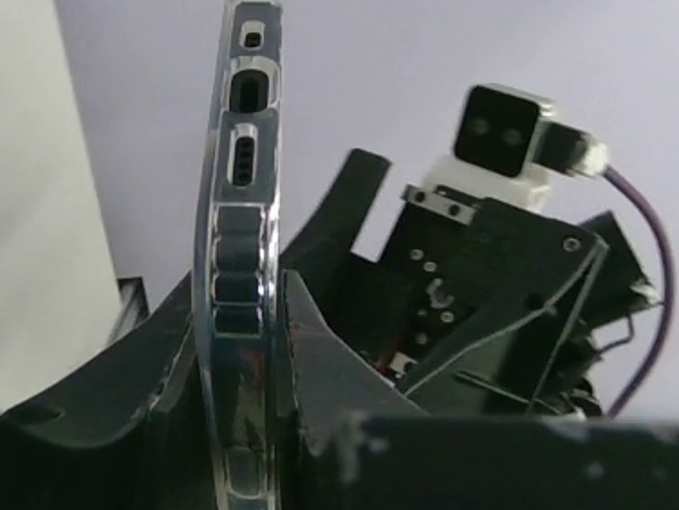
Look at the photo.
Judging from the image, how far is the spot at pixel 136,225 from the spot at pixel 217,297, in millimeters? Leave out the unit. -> 718
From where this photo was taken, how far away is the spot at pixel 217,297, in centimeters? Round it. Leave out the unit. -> 10
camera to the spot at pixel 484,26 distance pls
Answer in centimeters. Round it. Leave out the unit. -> 71
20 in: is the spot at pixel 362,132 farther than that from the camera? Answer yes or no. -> Yes
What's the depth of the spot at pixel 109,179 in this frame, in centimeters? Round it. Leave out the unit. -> 76
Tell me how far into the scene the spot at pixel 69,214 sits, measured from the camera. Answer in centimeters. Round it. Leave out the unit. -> 63
